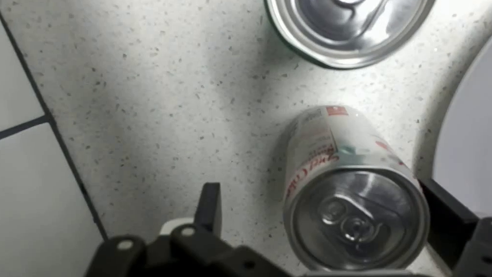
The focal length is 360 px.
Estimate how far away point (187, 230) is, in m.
0.113
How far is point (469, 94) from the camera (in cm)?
20.2
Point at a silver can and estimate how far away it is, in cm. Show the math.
Pixel: (355, 207)
Endpoints: (285, 187), (420, 187)
Span in pixels = 420 - 285 = 135 px
Physical span ≈ 5.1 cm
Distance = focal length · physical span / span in pixels = 360 · 5.1 / 135 = 13.6 cm
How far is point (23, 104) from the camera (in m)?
0.231
